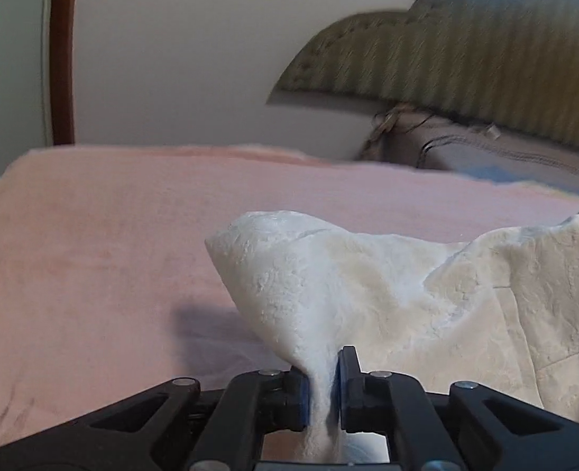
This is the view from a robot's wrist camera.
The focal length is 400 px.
am i right that the spot at x=357, y=273 is further from camera than the spot at x=45, y=310
Return JSON.

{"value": false}

What's the camera depth reading for the pink fleecy bedspread located at x=67, y=252 (centimeters)? Return JSON.

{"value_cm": 30.9}

the spot at x=233, y=448 further from lens than the spot at x=238, y=14
Return JSON.

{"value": false}

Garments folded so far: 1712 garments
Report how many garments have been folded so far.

So far, 1712 garments have been folded.

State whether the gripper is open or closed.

Closed, pinching fabric

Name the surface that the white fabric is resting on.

A soft pink cover

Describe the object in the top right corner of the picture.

It is a blurry tan or olive-brown item with a curved edge.

Which is the closer of the two, the spot at x=92, y=159 or the spot at x=101, y=15? Return JSON.

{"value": "spot at x=92, y=159"}

